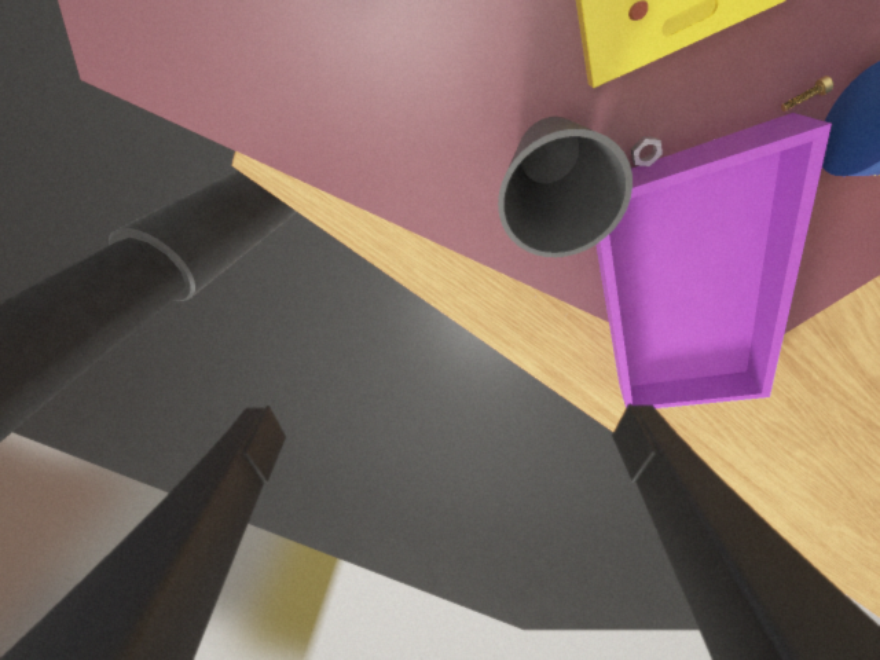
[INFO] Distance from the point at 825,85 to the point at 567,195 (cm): 14.6 cm
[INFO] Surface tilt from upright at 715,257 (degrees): 90°
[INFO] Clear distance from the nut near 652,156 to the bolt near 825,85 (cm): 6.4 cm
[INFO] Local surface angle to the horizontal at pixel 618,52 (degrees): 0°
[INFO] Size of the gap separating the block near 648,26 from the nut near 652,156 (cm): 4.3 cm
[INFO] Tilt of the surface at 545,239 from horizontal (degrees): 84°
